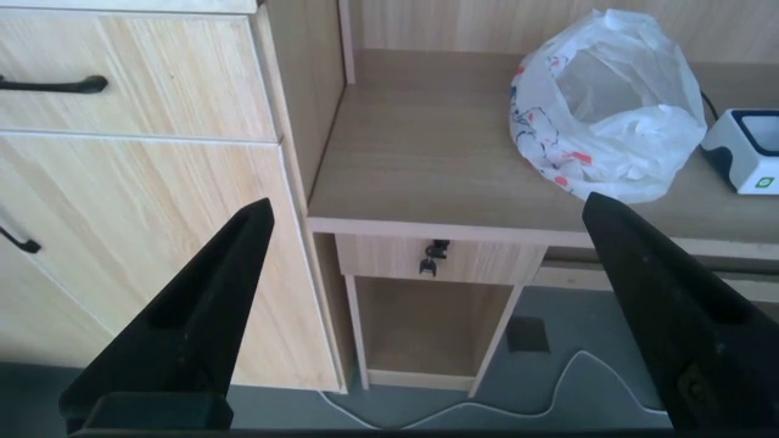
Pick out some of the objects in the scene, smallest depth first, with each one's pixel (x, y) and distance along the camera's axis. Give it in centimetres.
white electronic device: [743, 145]; 51.5 cm
wooden cabinet: [113, 220]; 52.8 cm
key: [426, 265]; 54.8 cm
white plastic bag: [611, 106]; 62.5 cm
wooden cabinet: [40, 323]; 78.0 cm

